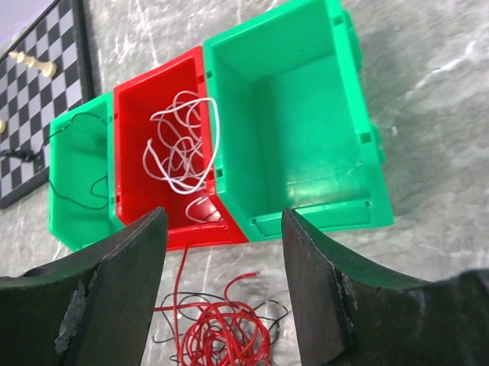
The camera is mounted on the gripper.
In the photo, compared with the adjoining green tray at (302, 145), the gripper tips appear lower.
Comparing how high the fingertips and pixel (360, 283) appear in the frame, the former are higher.
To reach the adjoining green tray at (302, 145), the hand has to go right.
